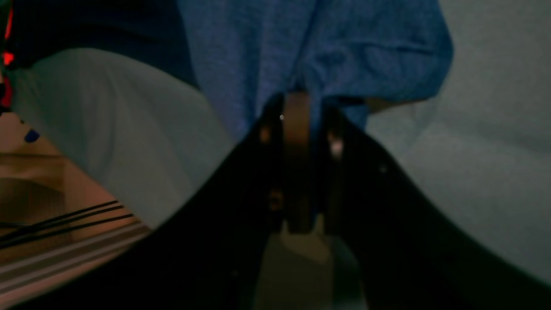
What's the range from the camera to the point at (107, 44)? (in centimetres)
30.9 centimetres
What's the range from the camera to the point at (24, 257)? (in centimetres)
39.6 centimetres
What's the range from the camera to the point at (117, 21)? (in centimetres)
28.4 centimetres
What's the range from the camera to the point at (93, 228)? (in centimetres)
45.3 centimetres
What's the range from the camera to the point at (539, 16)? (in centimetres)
10.7 centimetres
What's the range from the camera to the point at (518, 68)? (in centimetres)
11.4 centimetres
